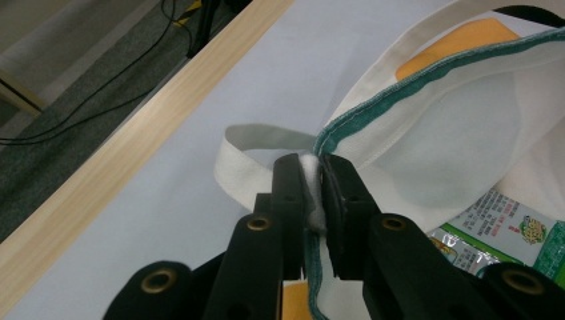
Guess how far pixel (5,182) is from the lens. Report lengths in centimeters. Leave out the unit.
105.4
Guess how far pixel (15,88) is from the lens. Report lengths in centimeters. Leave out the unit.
109.2
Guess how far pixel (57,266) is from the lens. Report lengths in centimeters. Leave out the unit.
23.3
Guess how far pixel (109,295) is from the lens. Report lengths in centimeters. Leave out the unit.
21.9
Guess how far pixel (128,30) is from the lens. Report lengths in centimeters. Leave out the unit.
137.3
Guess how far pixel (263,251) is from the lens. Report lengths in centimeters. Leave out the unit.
6.2
